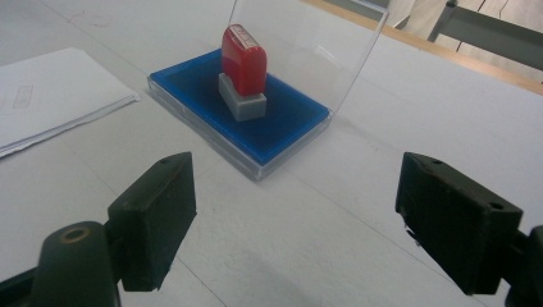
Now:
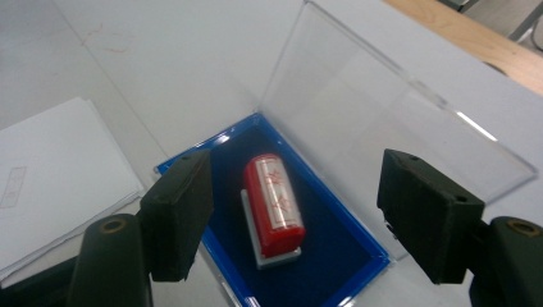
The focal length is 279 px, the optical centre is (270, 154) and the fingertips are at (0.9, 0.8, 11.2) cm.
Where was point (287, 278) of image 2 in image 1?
[259, 125]
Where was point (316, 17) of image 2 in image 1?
out of view
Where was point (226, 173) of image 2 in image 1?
[203, 76]
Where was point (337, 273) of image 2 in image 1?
[294, 120]
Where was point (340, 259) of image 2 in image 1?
[295, 114]
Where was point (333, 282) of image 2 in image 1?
[291, 124]
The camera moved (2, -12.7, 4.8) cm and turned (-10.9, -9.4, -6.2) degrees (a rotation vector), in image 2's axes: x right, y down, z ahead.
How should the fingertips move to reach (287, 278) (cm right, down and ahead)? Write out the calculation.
In image 1: (259, 125)
Lens distortion: small
Without the rotation = (259, 125) rotated by (10.9, 9.4, 6.2) degrees = (312, 71)
Parallax in y = 71 - 278 = -207 px
Pixels from centre = 71 - 154 = -83 px
Depth = (focal length * move down - pixels from centre * move ahead) / parallax = (279 * (-12.7) - (-83) * 4.8) / (-207) = (-3543.3 - (-398.4)) / (-207) = -3144.9 / (-207) = 15.2 cm
Right of the camera = (x - centre x) * depth / focal length = (287 - 270) * 15.2 / 279 = 0.9 cm
Down from the camera = (y - centre y) * depth / focal length = (278 - 154) * 15.2 / 279 = 6.8 cm
From the fingertips = (right, down, depth) - fingertips = (0.9, 6.8, 15.2) - (0.9, 0.8, 11.2) = (0.0, 6.0, 4.0) cm
Between the fingers? no
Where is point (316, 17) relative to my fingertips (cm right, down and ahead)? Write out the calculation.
In image 1: out of view, so can't triangulate
Depth: about 16.4 cm
Right of the camera = (x - centre x) * depth / focal length = (316 - 270) * 16.4 / 279 = 2.7 cm
Down from the camera = (y - centre y) * depth / focal length = (17 - 154) * 16.4 / 279 = -8.1 cm
From the fingertips = (right, down, depth) - fingertips = (2.7, -8.1, 16.4) - (0.9, 0.8, 11.2) = (1.8, -8.9, 5.2) cm
Between the fingers? no
